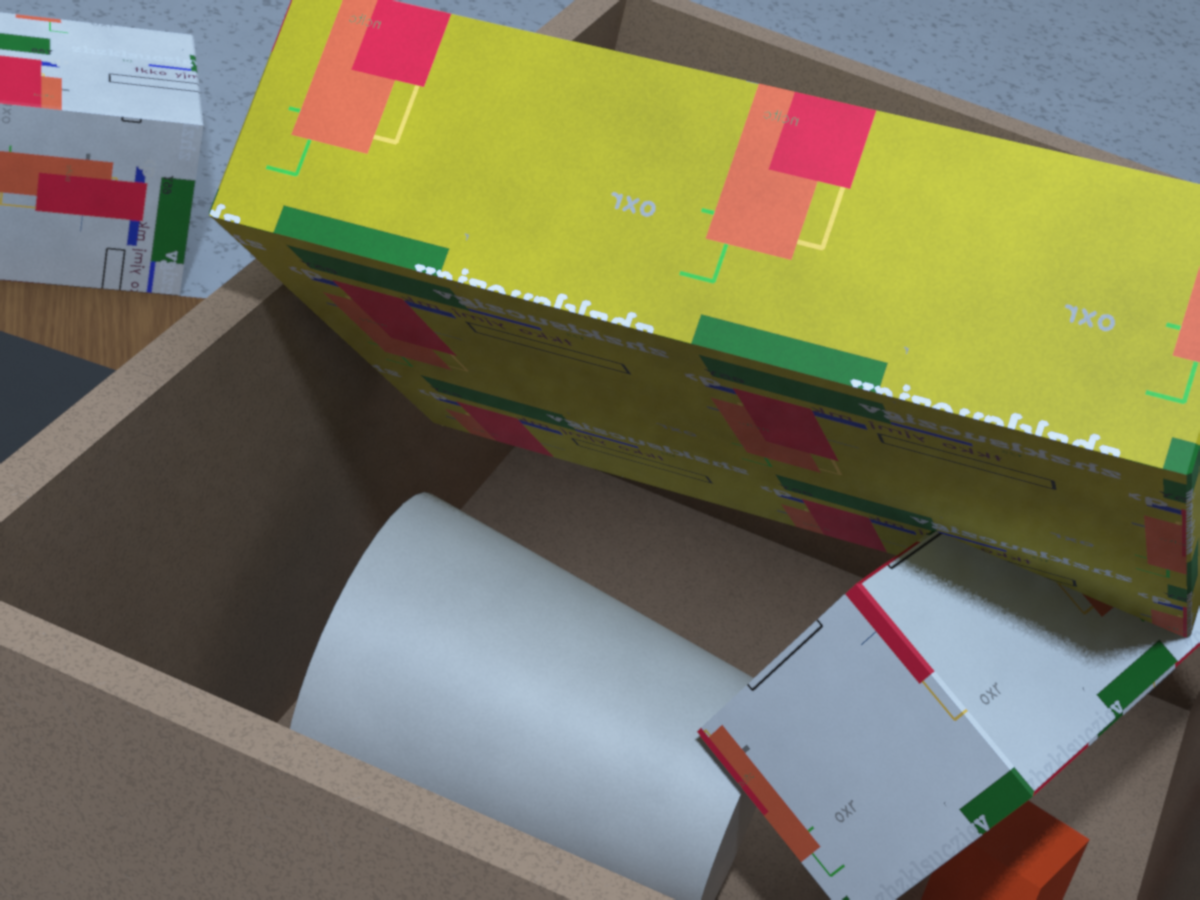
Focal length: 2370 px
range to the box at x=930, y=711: 53 cm
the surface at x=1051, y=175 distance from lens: 45 cm
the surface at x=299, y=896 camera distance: 42 cm
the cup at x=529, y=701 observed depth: 59 cm
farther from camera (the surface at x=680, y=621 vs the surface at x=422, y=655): the surface at x=680, y=621
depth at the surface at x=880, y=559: 78 cm
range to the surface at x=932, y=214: 45 cm
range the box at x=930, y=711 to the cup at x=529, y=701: 11 cm
